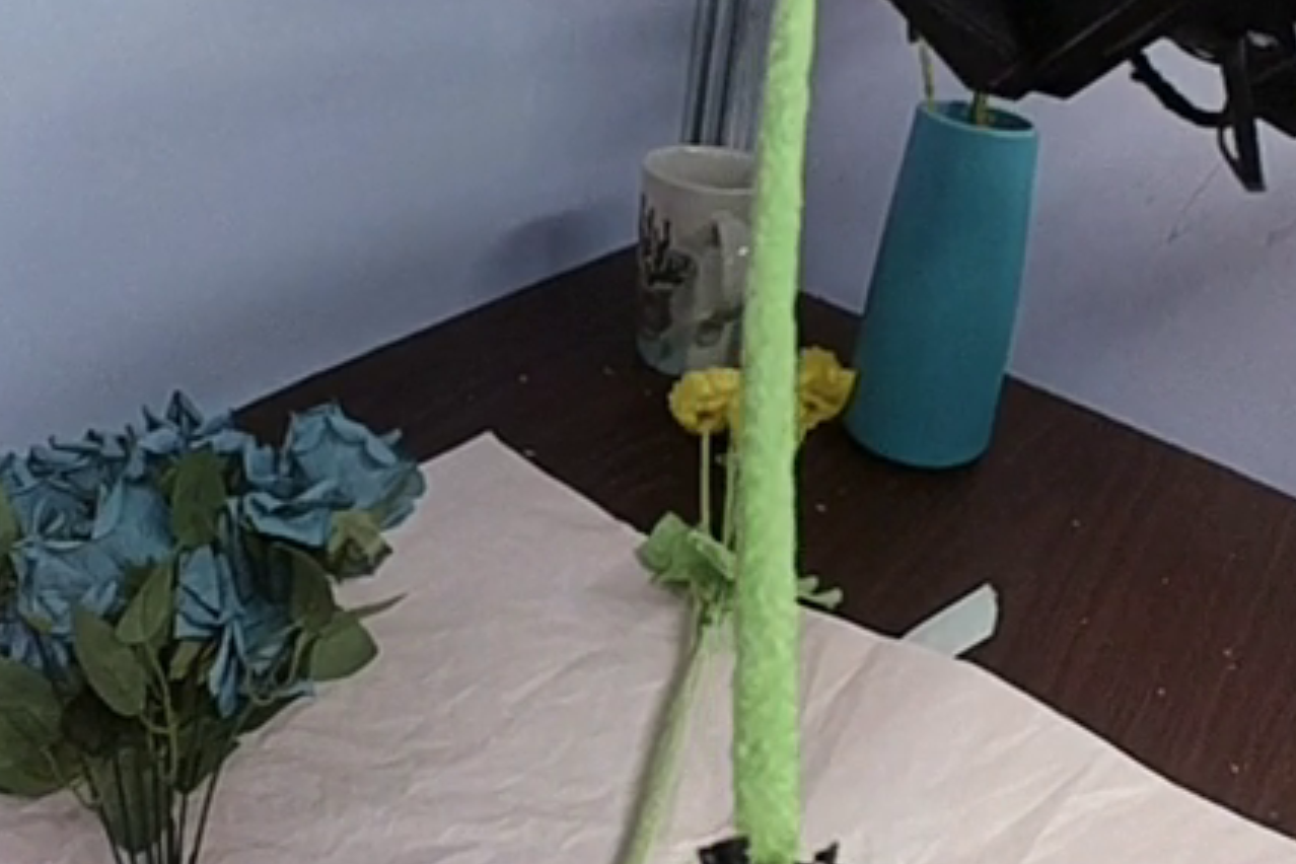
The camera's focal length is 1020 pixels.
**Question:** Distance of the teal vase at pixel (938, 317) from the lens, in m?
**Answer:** About 0.575m

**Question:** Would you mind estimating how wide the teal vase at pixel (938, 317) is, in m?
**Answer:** About 0.085m

